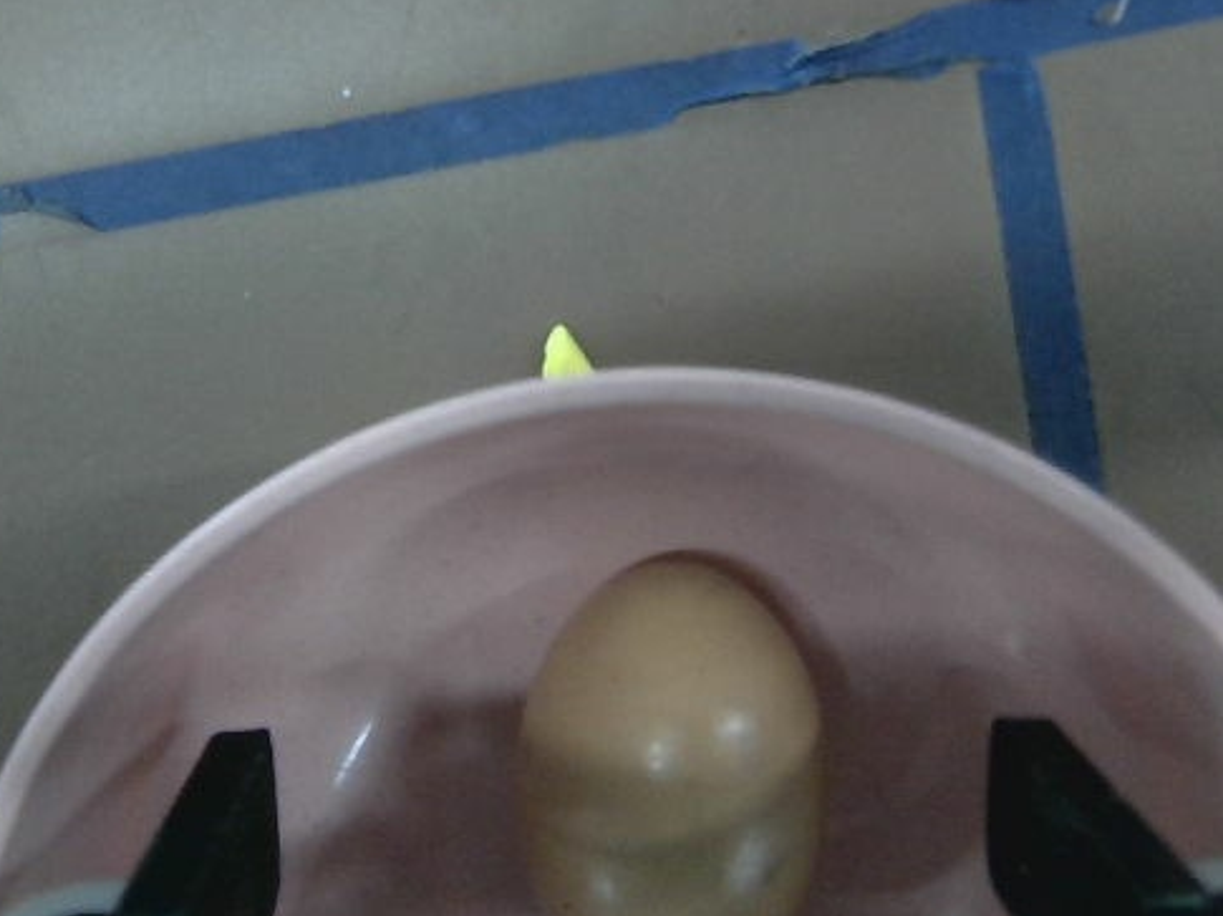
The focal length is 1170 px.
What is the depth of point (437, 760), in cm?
17.8
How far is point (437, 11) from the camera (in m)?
0.177
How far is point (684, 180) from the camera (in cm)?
17.8
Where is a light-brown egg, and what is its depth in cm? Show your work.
Location: (669, 725)
Opposite edges: (520, 746), (815, 746)
Size in pixels = 815 - 520 = 295 px
True size: about 4.0 cm
Depth = focal length * true size / size in pixels = 1170 * 4.0 / 295 = 15.9 cm
